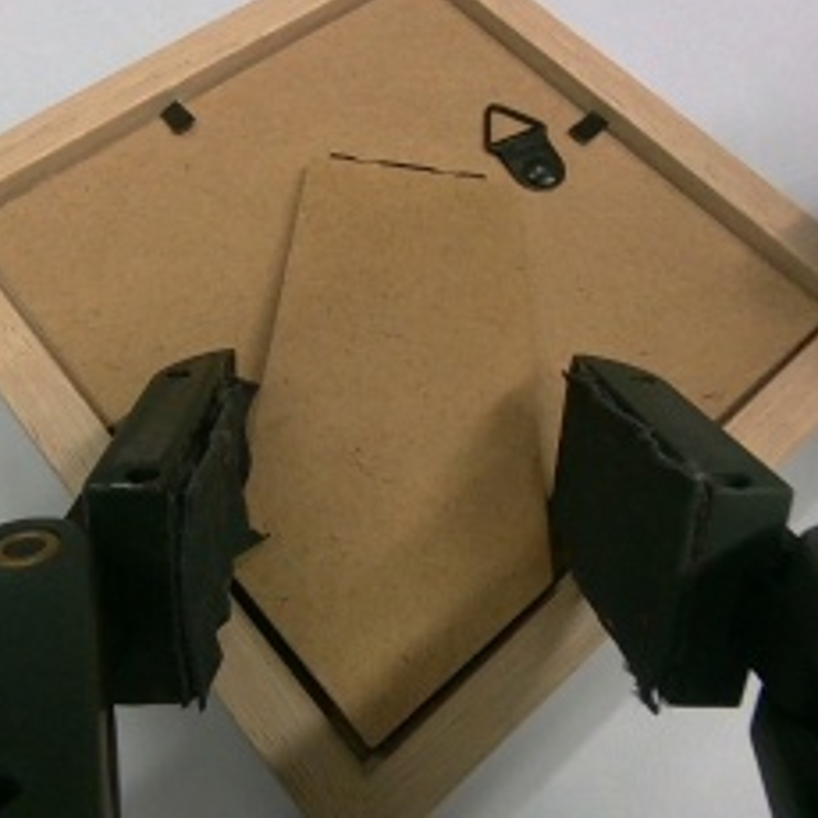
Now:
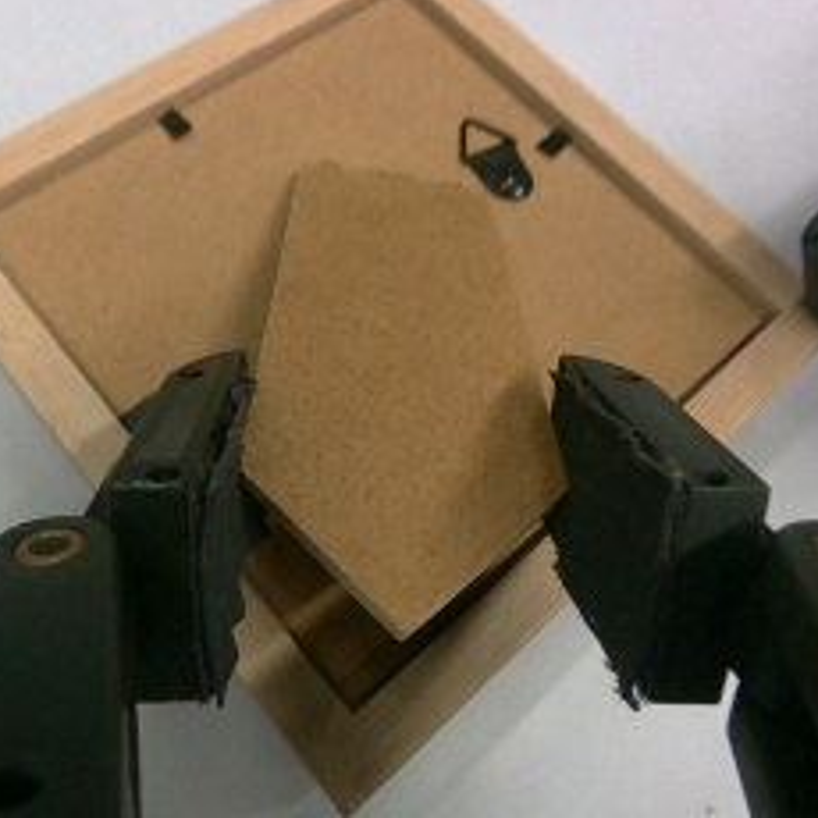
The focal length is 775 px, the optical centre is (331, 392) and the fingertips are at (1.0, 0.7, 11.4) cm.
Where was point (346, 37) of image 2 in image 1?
[361, 23]
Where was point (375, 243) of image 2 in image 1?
[388, 239]
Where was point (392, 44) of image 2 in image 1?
[411, 29]
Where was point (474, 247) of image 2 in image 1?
[499, 240]
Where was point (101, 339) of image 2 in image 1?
[92, 344]
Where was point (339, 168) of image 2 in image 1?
[352, 160]
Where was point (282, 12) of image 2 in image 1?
out of view
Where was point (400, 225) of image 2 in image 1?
[416, 219]
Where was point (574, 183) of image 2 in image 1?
[610, 169]
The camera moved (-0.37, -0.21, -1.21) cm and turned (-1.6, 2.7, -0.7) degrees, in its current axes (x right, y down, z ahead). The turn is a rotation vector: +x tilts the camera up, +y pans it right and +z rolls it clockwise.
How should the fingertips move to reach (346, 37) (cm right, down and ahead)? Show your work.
In image 1: (361, 23)
Lens distortion: small
Without the rotation = (361, 23) rotated by (1.6, -2.7, 0.7) degrees = (329, -3)
Shift in y = -3 − 37 = -40 px
Pixels from centre = -3 − 392 = -395 px
Depth = (focal length × move down − pixels from centre × move ahead) / shift = (775 × (-0.21) − (-395) × (-1.21)) / (-40) = (-162.75 − 477.95) / (-40) = -640.7 / (-40) = 16.0 cm
Right of the camera = (x − centre x) × depth / focal length = (346 − 331) × 16.0 / 775 = 0.3 cm
Down from the camera = (y − centre y) × depth / focal length = (37 − 392) × 16.0 / 775 = -7.3 cm
Offset = (right, down, depth) − fingertips = (0.3, -7.3, 16.0) − (1.0, 0.7, 11.4) = (-0.7, -8.0, 4.6) cm
If I closed now, would that point be between the fingertips? no
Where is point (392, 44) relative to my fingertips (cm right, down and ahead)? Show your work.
In image 1: (411, 29)
Lens distortion: small
Without the rotation = (411, 29) rotated by (1.6, -2.7, 0.7) degrees = (380, 5)
Shift in y = 5 − 44 = -39 px
Pixels from centre = 5 − 392 = -387 px
Depth = (focal length × move down − pixels from centre × move ahead) / shift = (775 × (-0.21) − (-387) × (-1.21)) / (-39) = (-162.75 − 468.27) / (-39) = -631.02 / (-39) = 16.2 cm
Right of the camera = (x − centre x) × depth / focal length = (392 − 331) × 16.2 / 775 = 1.3 cm
Down from the camera = (y − centre y) × depth / focal length = (44 − 392) × 16.2 / 775 = -7.3 cm
Offset = (right, down, depth) − fingertips = (1.3, -7.3, 16.2) − (1.0, 0.7, 11.4) = (0.3, -8.0, 4.8) cm
If I closed now, would that point be between the fingertips? no
